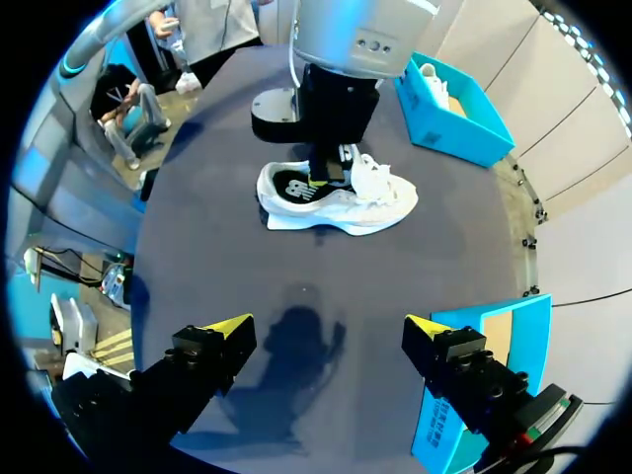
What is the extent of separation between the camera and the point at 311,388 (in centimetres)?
30.4

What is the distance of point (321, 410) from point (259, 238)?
0.34 metres

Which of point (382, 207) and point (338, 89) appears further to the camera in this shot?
point (382, 207)

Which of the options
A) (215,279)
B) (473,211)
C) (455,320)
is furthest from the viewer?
(473,211)

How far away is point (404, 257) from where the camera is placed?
0.38 m

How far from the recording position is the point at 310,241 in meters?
0.37

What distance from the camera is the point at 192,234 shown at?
13.66 inches

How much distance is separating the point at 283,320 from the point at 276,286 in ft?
0.20

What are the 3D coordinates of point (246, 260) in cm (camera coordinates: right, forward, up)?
(-14.9, 34.9, -3.1)

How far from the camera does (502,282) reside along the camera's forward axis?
0.40 metres

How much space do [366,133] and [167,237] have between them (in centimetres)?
51.3

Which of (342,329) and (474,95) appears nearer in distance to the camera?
(342,329)

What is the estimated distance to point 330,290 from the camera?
1.159 ft

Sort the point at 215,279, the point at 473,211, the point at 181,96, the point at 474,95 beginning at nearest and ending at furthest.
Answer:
the point at 215,279
the point at 473,211
the point at 474,95
the point at 181,96

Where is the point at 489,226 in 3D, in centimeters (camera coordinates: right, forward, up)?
(42.3, 43.5, 4.4)

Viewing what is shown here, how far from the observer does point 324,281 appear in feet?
1.17

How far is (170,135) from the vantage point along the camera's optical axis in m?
1.24

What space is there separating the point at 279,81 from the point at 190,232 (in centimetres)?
51.1

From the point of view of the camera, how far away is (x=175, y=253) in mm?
333

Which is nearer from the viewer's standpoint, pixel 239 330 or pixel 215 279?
pixel 239 330

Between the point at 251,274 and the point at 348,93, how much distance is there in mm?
311

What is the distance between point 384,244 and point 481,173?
0.42 meters

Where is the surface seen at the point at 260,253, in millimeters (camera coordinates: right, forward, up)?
(-124, 355, -18)
